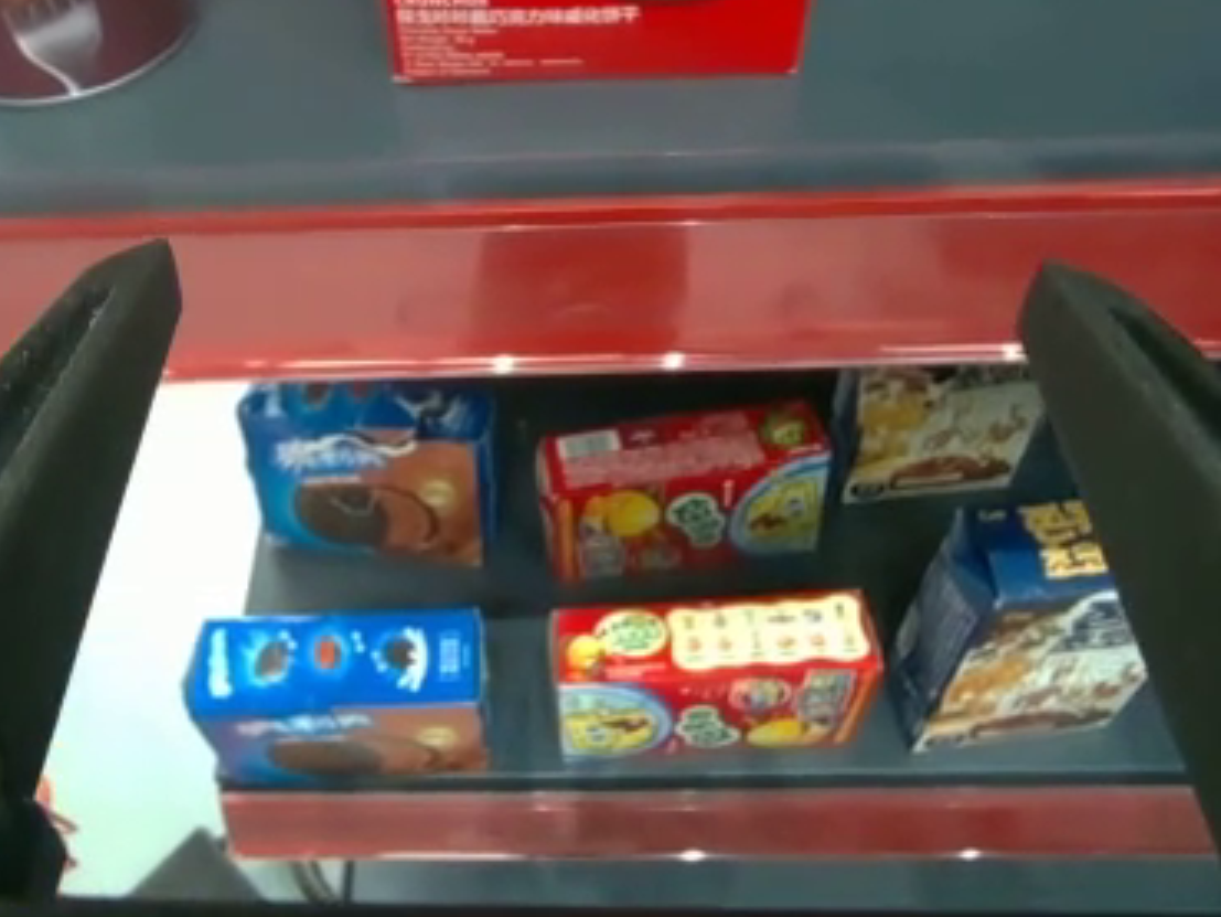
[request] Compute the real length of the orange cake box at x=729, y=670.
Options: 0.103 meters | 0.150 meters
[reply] 0.150 meters
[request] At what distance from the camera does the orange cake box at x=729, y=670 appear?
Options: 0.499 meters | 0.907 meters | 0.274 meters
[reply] 0.499 meters
